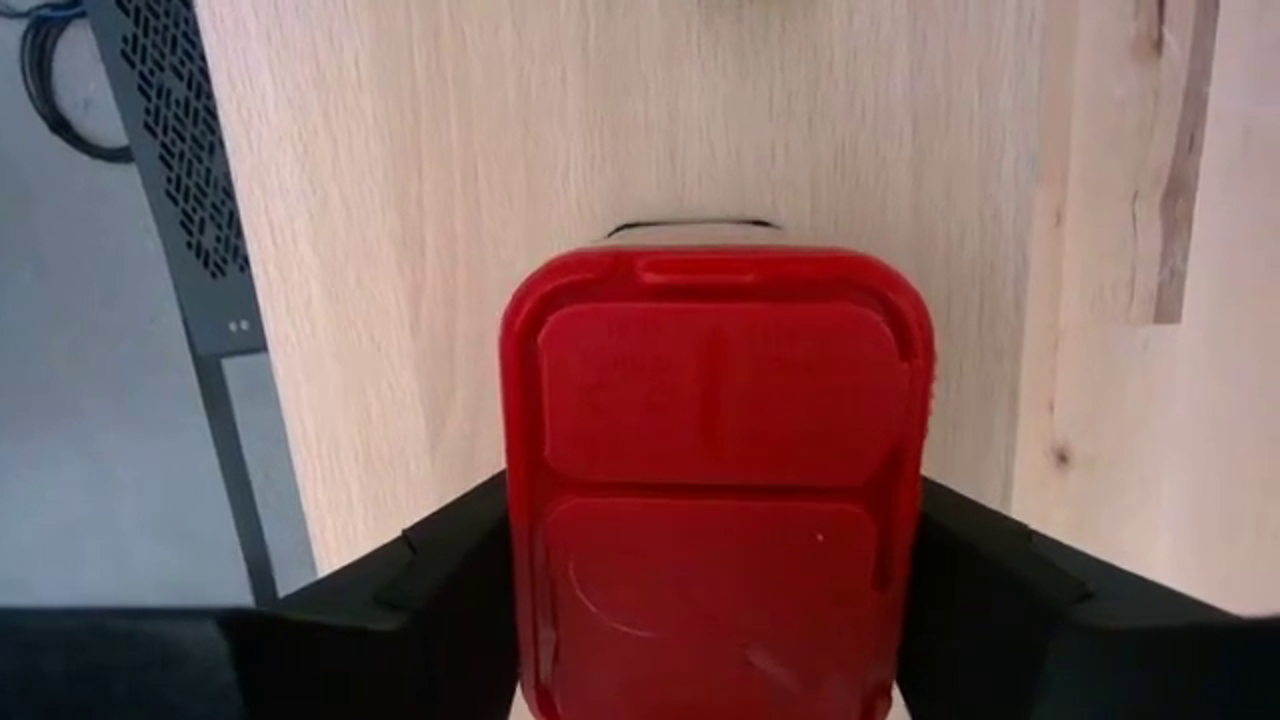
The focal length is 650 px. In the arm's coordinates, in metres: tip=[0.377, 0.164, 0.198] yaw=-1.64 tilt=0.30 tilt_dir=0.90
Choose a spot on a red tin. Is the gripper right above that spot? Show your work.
Red tin: pixel (715, 461)
Spot straight below the gripper: (704, 479)
Error right in the picture ≈ 0.006 m
Error up in the picture ≈ 0.014 m
Picture right, in the arm's axes = (cos(yaw), sin(yaw)) = (cos(-1.64), sin(-1.64)) = (-0.069, -0.998)
Picture up, in the arm's axes = (-sin(yaw), cos(yaw)) = (0.998, -0.069)
Move = error right × picture right + error up × picture up = 0.006 × (-0.069, -0.998) + 0.014 × (0.998, -0.069) = (0.014, -0.007) m
New position = tip + move = (0.377, 0.164) + (0.014, -0.007) = (0.391, 0.157) m
Length of the move = √(0.014² + (-0.007)²) = 0.016 m
Lined up (within 0.02 m)? 0.016 < 0.02, so yes
